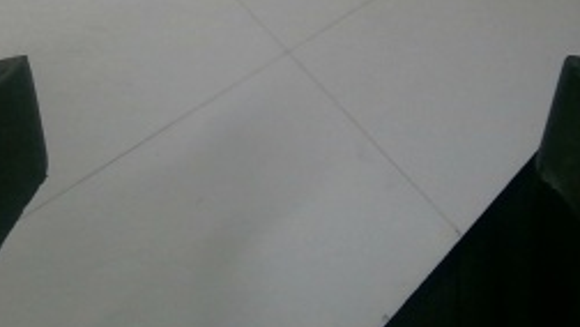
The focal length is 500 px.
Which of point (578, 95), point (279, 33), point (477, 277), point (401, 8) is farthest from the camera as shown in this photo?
point (401, 8)

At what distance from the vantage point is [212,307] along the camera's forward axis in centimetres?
17.0

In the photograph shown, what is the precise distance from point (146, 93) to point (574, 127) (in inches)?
6.10

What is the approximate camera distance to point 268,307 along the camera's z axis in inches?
6.91

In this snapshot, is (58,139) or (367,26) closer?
(58,139)

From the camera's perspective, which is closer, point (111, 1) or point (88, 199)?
point (88, 199)

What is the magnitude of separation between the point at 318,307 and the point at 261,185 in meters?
0.049

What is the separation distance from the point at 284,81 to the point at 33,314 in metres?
0.129

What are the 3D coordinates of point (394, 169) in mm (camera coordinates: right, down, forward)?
(44, 2, 215)

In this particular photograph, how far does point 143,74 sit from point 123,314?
0.304ft

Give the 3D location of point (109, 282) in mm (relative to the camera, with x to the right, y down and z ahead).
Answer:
(-59, 38, 163)

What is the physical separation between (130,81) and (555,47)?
229 mm

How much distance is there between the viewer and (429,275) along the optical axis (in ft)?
0.654

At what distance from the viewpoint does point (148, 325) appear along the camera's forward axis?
0.162 m

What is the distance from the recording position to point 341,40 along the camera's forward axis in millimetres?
238

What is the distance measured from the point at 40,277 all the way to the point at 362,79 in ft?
0.506

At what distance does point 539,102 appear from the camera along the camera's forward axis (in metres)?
0.258

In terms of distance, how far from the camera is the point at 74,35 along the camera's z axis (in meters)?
0.197

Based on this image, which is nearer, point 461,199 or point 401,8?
point 461,199

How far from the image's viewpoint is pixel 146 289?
6.53 inches

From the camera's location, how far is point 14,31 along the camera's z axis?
7.48 inches

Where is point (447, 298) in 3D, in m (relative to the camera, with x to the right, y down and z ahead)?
(0.059, 0.050, 0.198)

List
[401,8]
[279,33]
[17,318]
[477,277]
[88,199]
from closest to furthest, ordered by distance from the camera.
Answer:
[17,318] → [88,199] → [477,277] → [279,33] → [401,8]
